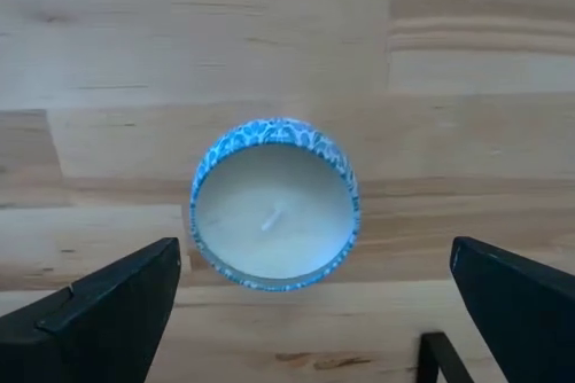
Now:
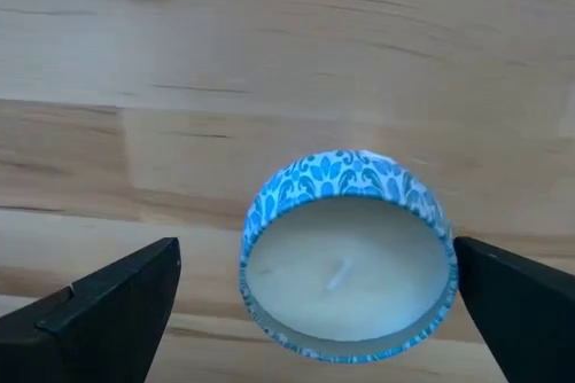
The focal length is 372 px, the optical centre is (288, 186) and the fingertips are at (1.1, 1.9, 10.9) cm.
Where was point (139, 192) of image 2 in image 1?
[70, 180]
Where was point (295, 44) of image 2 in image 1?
[180, 44]
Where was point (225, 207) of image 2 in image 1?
[146, 185]
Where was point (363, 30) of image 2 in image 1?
[230, 28]
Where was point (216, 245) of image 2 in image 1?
[142, 220]
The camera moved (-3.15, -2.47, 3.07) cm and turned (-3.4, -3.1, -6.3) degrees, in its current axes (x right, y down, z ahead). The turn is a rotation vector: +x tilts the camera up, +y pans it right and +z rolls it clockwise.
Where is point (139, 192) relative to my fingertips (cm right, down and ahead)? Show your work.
Same point in image 1: (70, 180)
Lens distortion: small
With the camera's turn undone = (70, 180) rotated by (3.4, 3.1, 6.3) degrees = (98, 136)
Shift in y = 136 - 192 = -56 px
Pixels from centre = 136 - 186 = -50 px
Depth = (focal length * move down - pixels from centre * move ahead) / shift = (372 * (-2.47) - (-50) * 3.07) / (-56) = (-918.84 - (-153.5)) / (-56) = -765.34 / (-56) = 13.7 cm
Right of the camera = (x - centre x) * depth / focal length = (139 - 288) * 13.7 / 372 = -5.5 cm
Down from the camera = (y - centre y) * depth / focal length = (192 - 186) * 13.7 / 372 = 0.2 cm
From the fingertips = (right, down, depth) - fingertips = (-5.5, 0.2, 13.7) - (1.1, 1.9, 10.9) = (-6.6, -1.7, 2.8) cm
Between the fingers? no
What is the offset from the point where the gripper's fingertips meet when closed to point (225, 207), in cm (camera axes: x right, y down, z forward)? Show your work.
Same point in image 1: (146, 185)
Lens distortion: small
With the camera's turn undone = (146, 185) rotated by (3.4, 3.1, 6.3) degrees = (170, 149)
Shift in y = 149 - 207 = -58 px
Pixels from centre = 149 - 186 = -37 px
Depth = (focal length * move down - pixels from centre * move ahead) / shift = (372 * (-2.47) - (-37) * 3.07) / (-58) = (-918.84 - (-113.59)) / (-58) = -805.25 / (-58) = 13.9 cm
Right of the camera = (x - centre x) * depth / focal length = (225 - 288) * 13.9 / 372 = -2.4 cm
Down from the camera = (y - centre y) * depth / focal length = (207 - 186) * 13.9 / 372 = 0.8 cm
From the fingertips = (right, down, depth) - fingertips = (-2.4, 0.8, 13.9) - (1.1, 1.9, 10.9) = (-3.5, -1.1, 3.0) cm
Between the fingers? no
